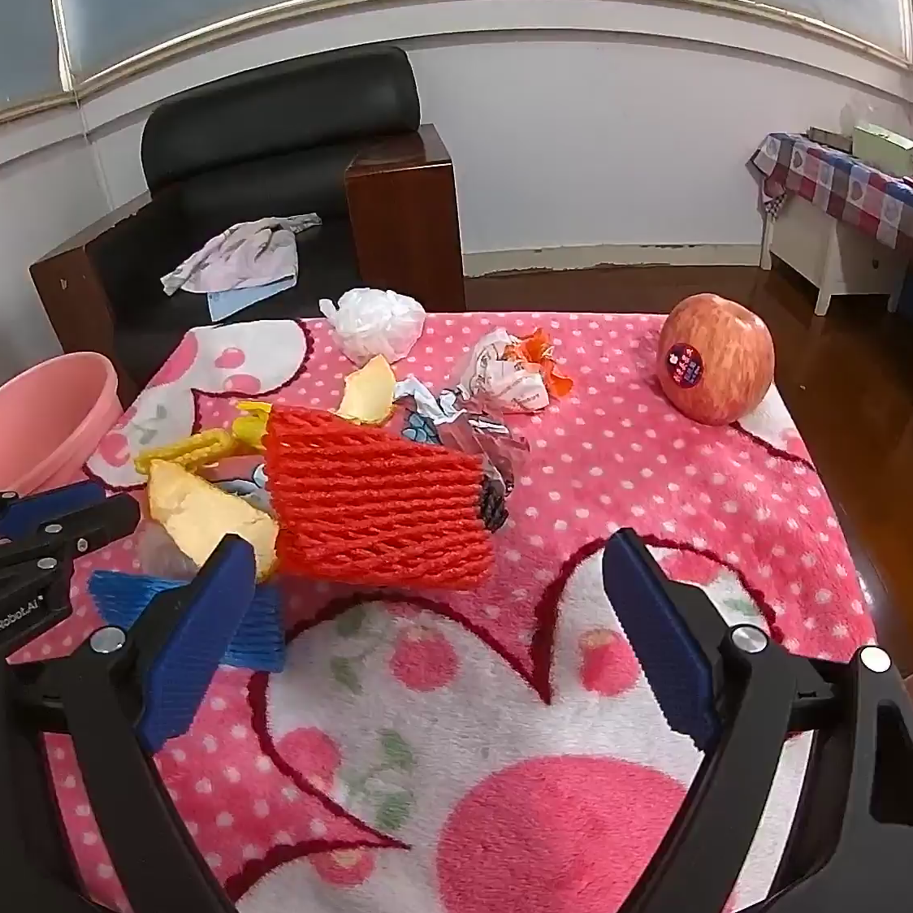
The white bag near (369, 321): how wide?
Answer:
0.069 m
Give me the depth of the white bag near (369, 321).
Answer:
0.349 m
